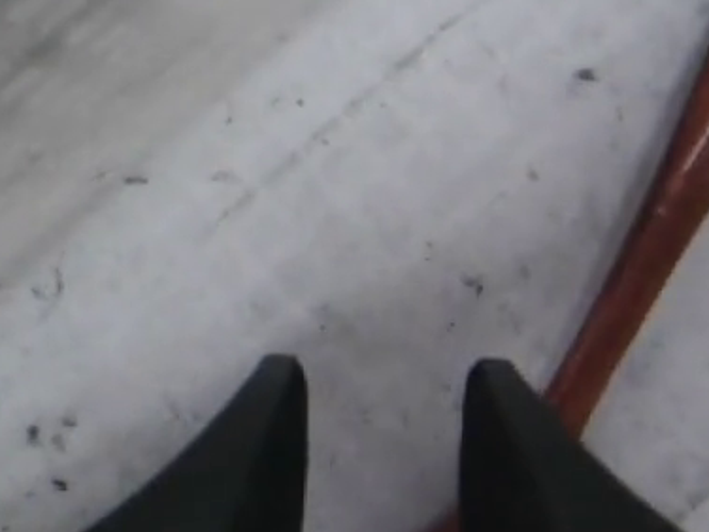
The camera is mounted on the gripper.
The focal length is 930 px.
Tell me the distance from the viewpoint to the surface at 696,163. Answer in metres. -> About 0.145 meters.
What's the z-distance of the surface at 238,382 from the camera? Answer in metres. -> About 0.162 meters.
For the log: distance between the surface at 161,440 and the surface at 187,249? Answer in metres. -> About 0.033 meters.
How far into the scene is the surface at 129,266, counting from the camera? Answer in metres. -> About 0.160 meters.
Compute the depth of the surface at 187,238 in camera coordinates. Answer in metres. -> About 0.160 meters.
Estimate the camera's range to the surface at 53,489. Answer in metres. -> About 0.164 meters.
